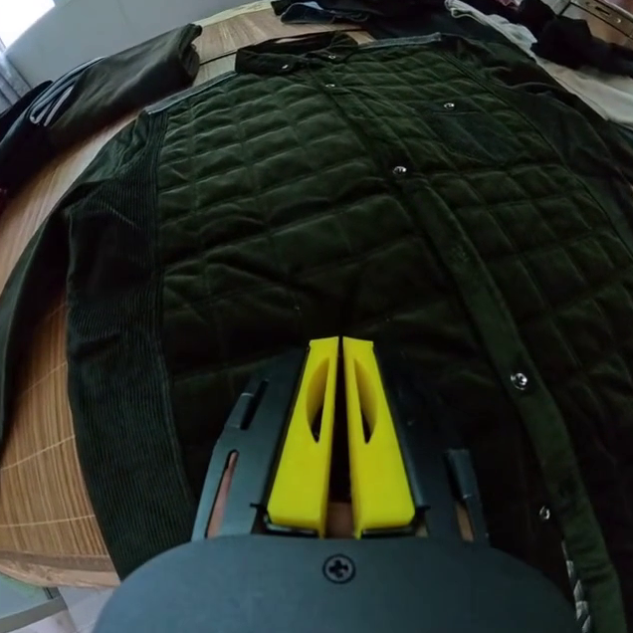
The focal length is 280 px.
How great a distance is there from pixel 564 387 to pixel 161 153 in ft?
1.58

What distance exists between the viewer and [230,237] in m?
0.23

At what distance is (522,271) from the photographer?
0.604 feet

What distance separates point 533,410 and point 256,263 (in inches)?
9.09

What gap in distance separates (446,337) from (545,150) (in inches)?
11.69

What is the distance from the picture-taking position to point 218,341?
0.20 meters

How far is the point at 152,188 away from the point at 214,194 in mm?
86

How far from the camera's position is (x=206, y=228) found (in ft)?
0.79

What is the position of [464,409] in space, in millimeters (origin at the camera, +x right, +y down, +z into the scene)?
(95, 58, 157)

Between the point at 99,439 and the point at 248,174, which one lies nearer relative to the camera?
the point at 99,439

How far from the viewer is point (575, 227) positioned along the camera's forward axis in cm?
19.6

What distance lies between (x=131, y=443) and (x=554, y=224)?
0.41m

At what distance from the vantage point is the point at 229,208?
0.24 m

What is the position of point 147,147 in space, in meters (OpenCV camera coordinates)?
(-0.235, -0.239, 0.317)

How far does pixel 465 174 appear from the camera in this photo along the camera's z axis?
231 mm

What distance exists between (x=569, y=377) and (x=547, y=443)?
0.174 ft

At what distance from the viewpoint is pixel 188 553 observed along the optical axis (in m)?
0.04

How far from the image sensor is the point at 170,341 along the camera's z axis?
0.658 feet

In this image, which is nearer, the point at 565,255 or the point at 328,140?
the point at 565,255

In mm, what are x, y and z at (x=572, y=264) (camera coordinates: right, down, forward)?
(226, -55, 184)
